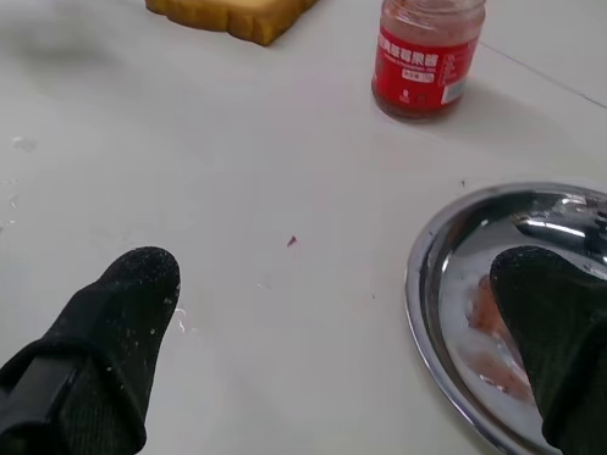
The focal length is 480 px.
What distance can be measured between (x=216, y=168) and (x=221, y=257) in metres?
0.06

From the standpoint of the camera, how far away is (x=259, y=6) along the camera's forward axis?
361 millimetres

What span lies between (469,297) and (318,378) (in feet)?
0.25

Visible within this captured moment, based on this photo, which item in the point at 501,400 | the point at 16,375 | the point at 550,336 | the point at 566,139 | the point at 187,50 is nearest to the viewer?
the point at 16,375

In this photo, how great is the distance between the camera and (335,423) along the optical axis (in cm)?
18.7

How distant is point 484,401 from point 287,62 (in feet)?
0.84

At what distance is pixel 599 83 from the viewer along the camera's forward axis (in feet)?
1.08

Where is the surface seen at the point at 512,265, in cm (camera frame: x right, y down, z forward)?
(4.2, 0.8, 9.8)

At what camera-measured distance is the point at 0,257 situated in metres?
0.24

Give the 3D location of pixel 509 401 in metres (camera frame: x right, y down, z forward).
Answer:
(0.077, 0.065, 0.181)

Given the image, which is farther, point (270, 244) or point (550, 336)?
point (270, 244)

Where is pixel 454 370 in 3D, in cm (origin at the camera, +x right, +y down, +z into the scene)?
(6.0, 5.7, 19.4)

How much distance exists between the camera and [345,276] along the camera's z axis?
0.23m

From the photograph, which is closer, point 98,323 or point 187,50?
point 98,323

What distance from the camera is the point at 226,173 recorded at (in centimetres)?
26.9

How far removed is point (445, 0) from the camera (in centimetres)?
25.8

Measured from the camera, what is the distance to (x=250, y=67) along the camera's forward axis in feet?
1.11

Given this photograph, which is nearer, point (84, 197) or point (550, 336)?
point (550, 336)

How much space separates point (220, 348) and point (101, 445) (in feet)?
0.47

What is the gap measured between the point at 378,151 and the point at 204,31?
0.18m

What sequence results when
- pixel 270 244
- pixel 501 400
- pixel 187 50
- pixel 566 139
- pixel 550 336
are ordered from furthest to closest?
pixel 187 50 > pixel 566 139 > pixel 270 244 > pixel 501 400 > pixel 550 336

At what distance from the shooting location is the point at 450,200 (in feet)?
0.86

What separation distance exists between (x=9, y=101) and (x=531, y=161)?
1.101 feet
